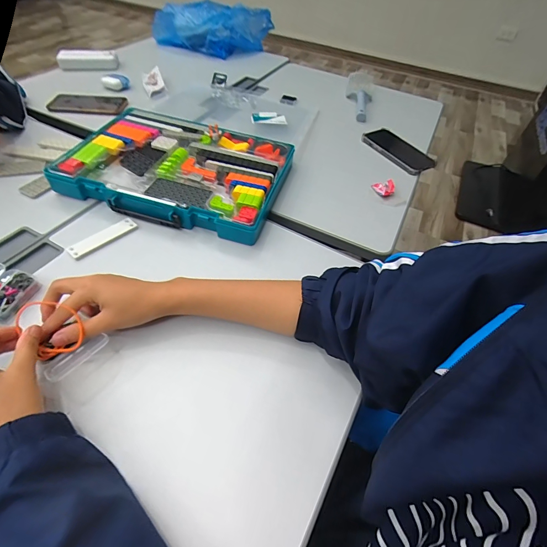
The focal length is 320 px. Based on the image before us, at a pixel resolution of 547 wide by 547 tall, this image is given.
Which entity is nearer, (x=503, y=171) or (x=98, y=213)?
(x=98, y=213)

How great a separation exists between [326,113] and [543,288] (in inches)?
29.16

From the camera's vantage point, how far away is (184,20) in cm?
100.7

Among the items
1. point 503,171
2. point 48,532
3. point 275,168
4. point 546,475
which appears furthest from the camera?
point 503,171

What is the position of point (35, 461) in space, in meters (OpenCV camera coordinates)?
(-0.184, 0.145, 0.250)

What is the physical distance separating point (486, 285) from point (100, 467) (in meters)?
0.351

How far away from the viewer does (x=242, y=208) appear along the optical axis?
0.508m

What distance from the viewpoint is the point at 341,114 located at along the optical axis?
0.811 m

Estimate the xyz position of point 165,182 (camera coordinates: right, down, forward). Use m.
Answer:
(-0.179, -0.151, 0.537)

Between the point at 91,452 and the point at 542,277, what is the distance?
385 millimetres

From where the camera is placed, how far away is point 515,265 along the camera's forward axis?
0.214 m

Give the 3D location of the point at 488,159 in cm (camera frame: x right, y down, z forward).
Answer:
(121.4, -64.5, 183.3)

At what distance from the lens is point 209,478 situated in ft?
1.025

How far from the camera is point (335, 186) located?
3.121ft

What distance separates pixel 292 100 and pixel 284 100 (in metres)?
0.020

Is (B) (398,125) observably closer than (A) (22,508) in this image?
No

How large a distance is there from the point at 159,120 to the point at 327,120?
40.2 centimetres

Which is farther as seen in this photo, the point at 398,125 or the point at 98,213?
the point at 398,125

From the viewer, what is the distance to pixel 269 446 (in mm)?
340

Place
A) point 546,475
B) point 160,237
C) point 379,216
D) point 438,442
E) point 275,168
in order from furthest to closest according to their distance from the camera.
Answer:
point 379,216, point 275,168, point 160,237, point 438,442, point 546,475

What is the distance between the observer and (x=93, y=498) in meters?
0.251

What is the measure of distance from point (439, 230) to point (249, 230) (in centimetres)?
131.2

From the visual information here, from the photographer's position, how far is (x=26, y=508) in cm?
23.2
